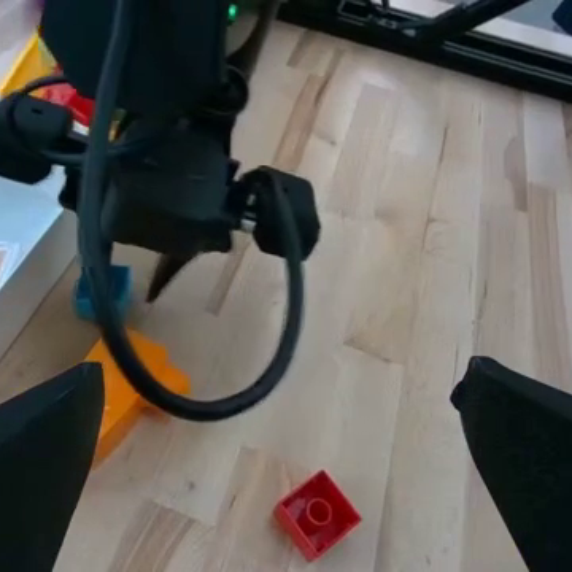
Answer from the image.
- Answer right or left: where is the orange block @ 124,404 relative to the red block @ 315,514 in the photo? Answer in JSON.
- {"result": "left"}
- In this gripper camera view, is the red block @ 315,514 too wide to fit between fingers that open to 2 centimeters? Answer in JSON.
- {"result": true}
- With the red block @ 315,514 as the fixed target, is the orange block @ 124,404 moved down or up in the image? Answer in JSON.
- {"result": "down"}
